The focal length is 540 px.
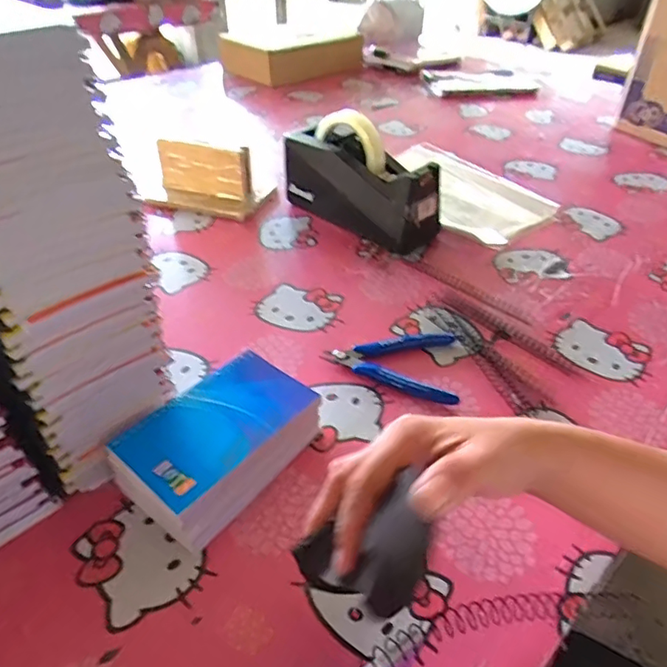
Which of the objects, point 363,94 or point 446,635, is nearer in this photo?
point 446,635

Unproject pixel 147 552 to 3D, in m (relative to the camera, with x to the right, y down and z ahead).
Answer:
(-0.122, 0.143, 0.352)

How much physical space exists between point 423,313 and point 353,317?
7.1 centimetres

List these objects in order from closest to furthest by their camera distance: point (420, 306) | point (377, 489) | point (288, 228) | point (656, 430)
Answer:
point (377, 489) < point (656, 430) < point (420, 306) < point (288, 228)

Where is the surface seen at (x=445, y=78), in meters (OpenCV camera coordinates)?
(0.246, -0.561, 1.186)

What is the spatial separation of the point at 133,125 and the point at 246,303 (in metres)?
0.912

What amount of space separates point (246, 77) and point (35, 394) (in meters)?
1.039

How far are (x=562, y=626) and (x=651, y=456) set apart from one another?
11.7cm

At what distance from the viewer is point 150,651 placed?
1.008 feet

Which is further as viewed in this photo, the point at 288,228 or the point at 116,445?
the point at 288,228

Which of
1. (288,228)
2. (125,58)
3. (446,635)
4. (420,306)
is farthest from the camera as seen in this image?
(125,58)

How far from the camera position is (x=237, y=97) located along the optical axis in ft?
3.751

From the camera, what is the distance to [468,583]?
0.340m

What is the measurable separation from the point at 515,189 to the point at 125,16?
187.3 centimetres

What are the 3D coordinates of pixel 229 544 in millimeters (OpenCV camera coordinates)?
(-69, 140, 357)

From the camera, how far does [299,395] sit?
1.325ft

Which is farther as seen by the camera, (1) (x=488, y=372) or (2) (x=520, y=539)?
(1) (x=488, y=372)

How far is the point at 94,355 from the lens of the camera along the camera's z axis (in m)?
0.345

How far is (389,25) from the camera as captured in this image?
131.8cm

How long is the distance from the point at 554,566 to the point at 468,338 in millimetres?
219

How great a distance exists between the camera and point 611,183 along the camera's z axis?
797 mm

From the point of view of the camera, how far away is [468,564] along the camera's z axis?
1.150 feet

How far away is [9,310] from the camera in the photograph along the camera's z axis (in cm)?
28.9
